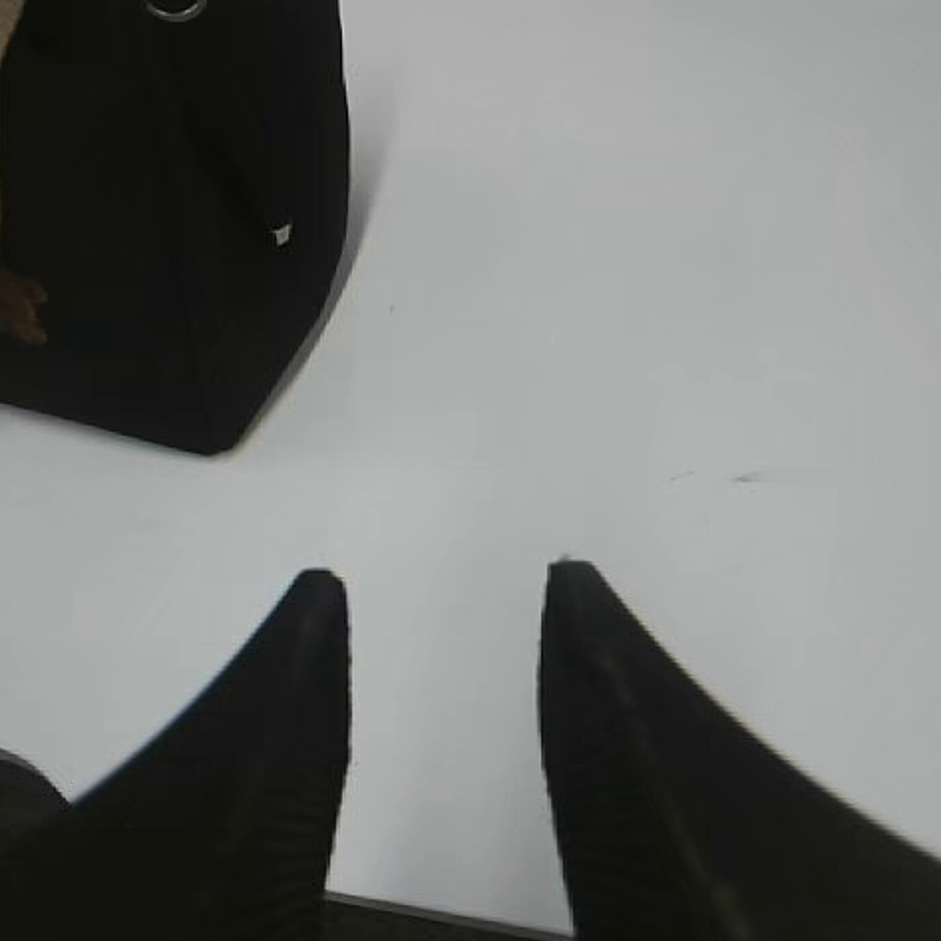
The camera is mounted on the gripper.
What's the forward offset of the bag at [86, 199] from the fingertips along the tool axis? That'd be 228 mm.
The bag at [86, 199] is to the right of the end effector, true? Nope
